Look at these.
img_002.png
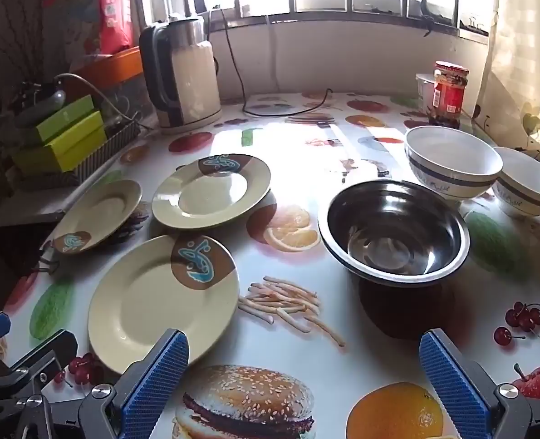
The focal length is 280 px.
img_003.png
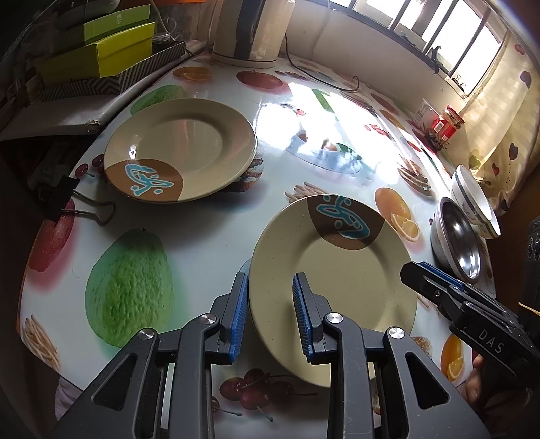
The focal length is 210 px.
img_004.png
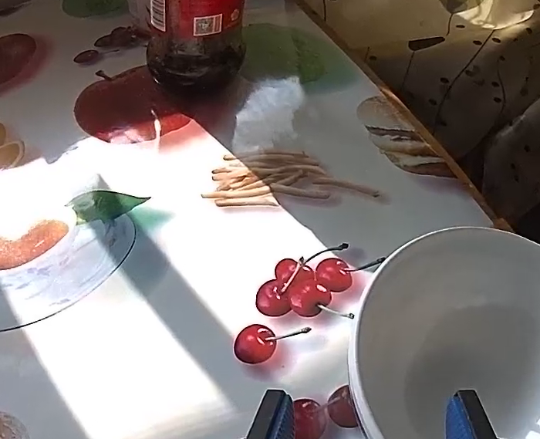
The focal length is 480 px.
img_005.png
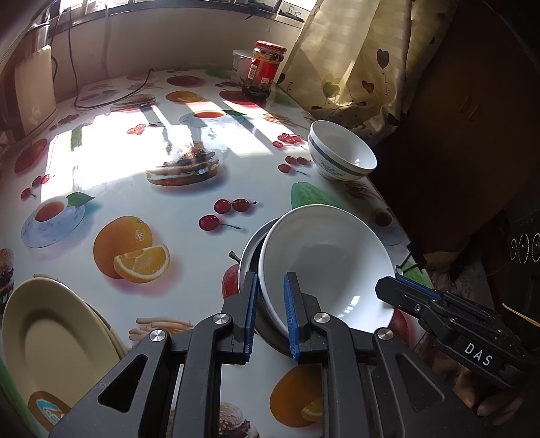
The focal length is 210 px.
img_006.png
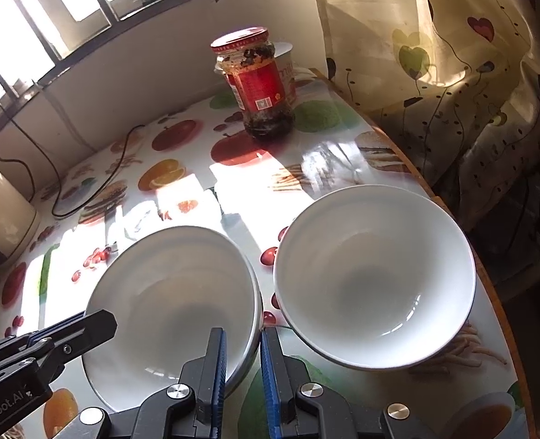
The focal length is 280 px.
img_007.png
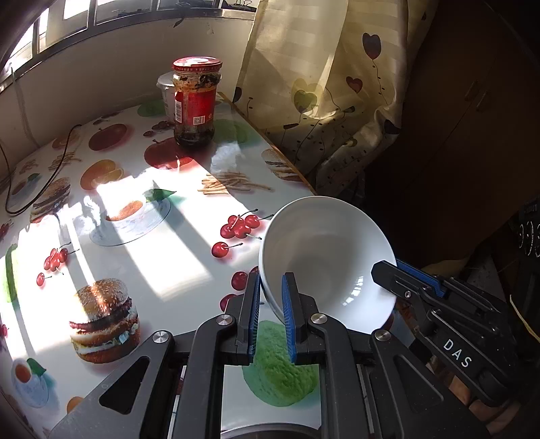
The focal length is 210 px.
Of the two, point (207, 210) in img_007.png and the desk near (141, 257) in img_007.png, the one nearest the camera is the desk near (141, 257) in img_007.png.
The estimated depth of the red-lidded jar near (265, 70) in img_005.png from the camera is 33.9 centimetres.
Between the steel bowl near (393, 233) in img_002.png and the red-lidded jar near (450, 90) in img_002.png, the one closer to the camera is the steel bowl.
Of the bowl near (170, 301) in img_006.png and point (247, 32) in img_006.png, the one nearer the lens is the bowl near (170, 301) in img_006.png.
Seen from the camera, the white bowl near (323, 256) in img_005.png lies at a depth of 16.5 centimetres.
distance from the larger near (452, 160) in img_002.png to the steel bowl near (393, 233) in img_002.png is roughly 12.9 centimetres
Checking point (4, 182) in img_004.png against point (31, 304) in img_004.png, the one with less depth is point (31, 304) in img_004.png.
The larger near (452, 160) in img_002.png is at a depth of 27.0 centimetres.
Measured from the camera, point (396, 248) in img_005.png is 27.4 centimetres away.
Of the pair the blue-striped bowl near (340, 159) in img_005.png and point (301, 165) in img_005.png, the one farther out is point (301, 165) in img_005.png.
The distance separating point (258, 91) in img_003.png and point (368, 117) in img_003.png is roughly 22.4 centimetres.
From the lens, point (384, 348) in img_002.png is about 16.9 centimetres away.
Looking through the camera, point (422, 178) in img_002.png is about 24.3 centimetres away.
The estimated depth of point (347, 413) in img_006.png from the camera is 6.1 centimetres.
